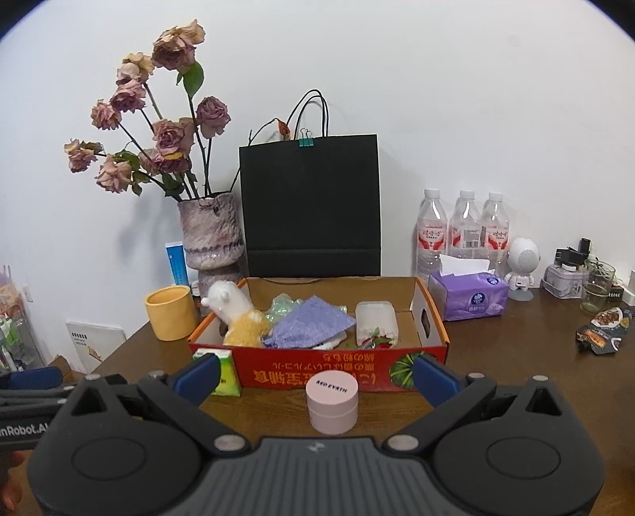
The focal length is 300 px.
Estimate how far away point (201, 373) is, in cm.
11.0
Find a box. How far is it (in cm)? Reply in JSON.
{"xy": [316, 368], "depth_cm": 34.7}
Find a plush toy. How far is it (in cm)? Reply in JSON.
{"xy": [237, 317], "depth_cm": 42.6}
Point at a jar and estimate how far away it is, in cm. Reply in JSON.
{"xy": [332, 401], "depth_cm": 28.1}
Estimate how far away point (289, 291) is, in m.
0.563
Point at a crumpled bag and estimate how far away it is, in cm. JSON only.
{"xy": [284, 303], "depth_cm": 50.8}
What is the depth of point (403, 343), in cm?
45.0
